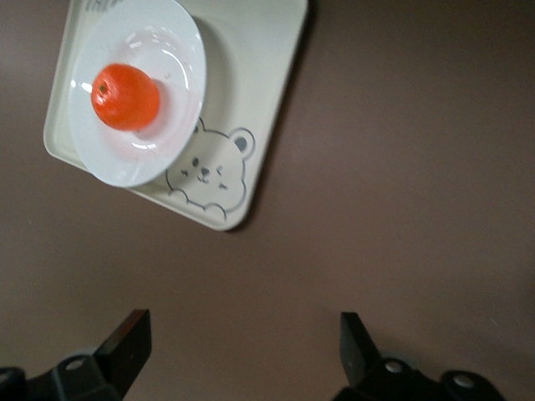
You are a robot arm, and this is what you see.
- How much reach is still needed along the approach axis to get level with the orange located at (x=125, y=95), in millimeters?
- That'd be 213 millimeters.
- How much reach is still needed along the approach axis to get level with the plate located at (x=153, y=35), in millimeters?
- That'd be 280 millimeters.
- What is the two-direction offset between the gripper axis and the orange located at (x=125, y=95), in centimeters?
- Move 14.6 centimeters left and 15.4 centimeters up.
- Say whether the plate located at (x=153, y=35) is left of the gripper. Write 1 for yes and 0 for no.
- 1
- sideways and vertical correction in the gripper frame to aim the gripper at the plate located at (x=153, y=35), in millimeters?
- Go 136 millimeters left and 243 millimeters up.
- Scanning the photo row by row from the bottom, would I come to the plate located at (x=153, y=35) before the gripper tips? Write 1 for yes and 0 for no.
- 0.
